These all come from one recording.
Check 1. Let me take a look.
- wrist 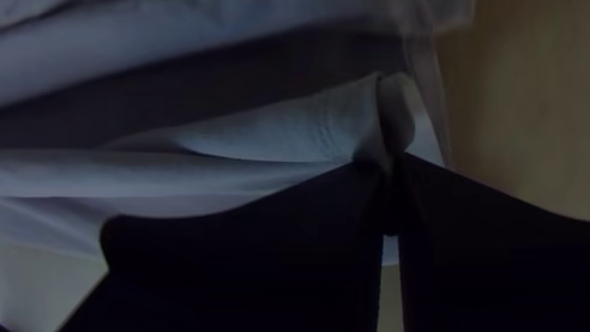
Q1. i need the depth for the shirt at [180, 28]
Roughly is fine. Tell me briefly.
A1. It's about 0.15 m away.

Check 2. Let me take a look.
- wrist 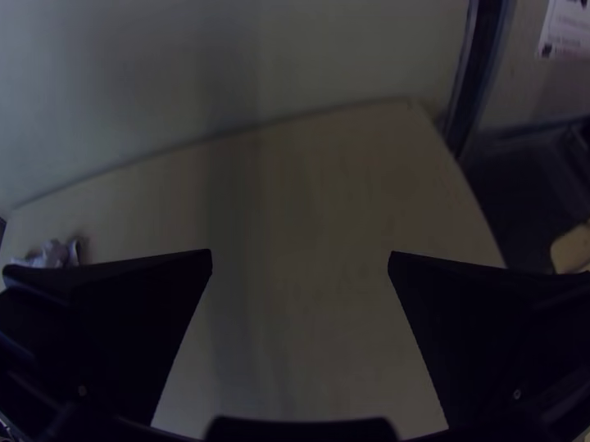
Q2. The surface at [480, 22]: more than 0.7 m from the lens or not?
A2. no

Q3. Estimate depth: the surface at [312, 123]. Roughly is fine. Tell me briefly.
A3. It's 0.48 m away.

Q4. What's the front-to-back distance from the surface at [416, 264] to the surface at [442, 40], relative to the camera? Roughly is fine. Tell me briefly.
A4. 0.29 m farther.

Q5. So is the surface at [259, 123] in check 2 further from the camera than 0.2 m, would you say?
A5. yes

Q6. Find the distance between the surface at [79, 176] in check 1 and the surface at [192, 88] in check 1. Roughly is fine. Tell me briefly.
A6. About 0.06 m.

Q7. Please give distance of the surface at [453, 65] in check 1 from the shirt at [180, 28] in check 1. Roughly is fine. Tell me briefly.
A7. Around 0.11 m, point to point.

